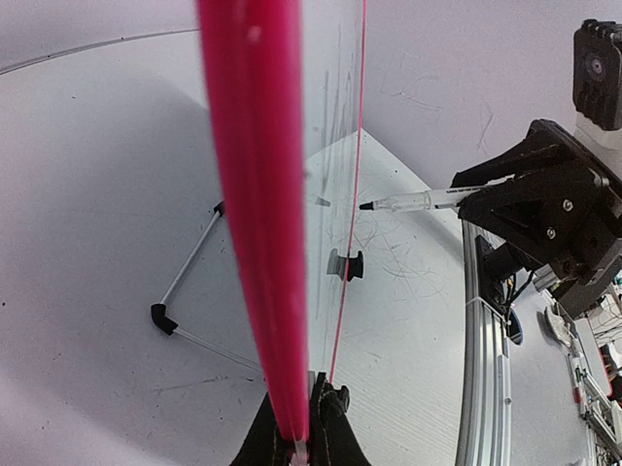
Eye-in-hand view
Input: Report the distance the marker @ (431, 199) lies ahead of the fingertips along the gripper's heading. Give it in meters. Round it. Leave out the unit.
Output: 0.08
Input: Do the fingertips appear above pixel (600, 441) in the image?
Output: yes
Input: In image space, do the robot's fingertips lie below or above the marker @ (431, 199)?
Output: below
